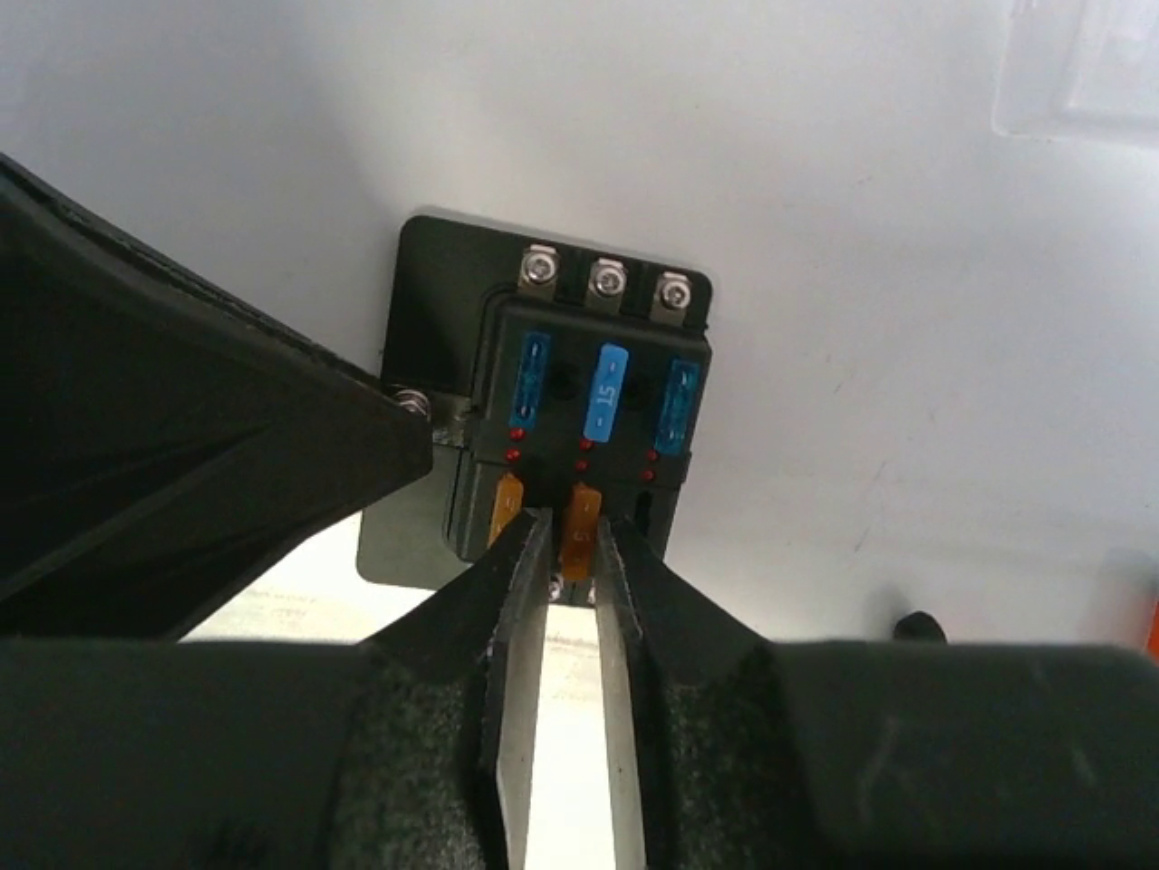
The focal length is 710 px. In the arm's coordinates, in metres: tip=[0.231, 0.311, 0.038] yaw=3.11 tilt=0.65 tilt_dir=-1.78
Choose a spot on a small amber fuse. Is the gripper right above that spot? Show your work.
Small amber fuse: pixel (582, 517)
Where the gripper would land: (556, 522)
Offset right in the picture ≈ 0.006 m
Offset up in the picture ≈ 0.000 m
Picture right, in the arm's axes = (cos(yaw), sin(yaw)) = (cos(3.11), sin(3.11)) = (-1.000, 0.032)
Picture up, in the arm's axes = (-sin(yaw), cos(yaw)) = (-0.032, -1.000)
Move = offset right × picture right + offset up × picture up = 0.006 × (-1.000, 0.032) + 0.000 × (-0.032, -1.000) = (-0.006, 0.000) m
New position = tip + move = (0.231, 0.311) + (-0.006, 0.000) = (0.225, 0.311) m
Length of the move = √((-0.006)² + 0.000²) = 0.006 m
Lined up (within 0.02 m)? 0.006 < 0.02, so yes
